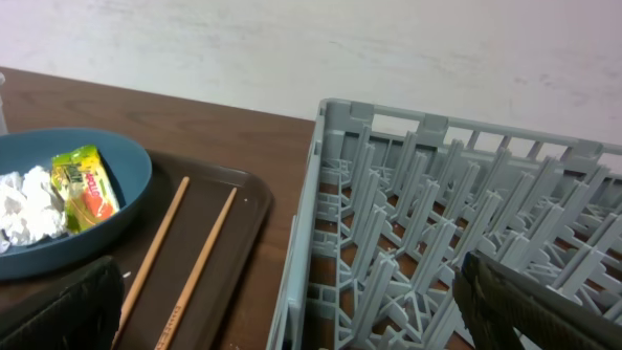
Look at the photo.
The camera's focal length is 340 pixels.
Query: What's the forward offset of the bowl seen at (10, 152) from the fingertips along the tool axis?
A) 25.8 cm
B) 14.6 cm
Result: A
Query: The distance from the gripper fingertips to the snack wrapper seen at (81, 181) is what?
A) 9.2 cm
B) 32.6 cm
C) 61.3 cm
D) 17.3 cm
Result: B
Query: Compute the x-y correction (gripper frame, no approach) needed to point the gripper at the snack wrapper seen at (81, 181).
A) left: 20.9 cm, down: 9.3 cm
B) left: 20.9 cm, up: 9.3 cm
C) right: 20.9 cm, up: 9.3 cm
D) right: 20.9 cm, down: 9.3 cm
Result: A
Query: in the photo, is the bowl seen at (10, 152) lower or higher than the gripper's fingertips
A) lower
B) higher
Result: B
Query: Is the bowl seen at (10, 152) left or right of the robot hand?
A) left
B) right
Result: A
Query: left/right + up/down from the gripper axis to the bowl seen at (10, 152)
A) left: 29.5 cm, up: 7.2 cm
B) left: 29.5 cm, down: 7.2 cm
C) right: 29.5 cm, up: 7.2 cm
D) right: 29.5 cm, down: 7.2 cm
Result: B
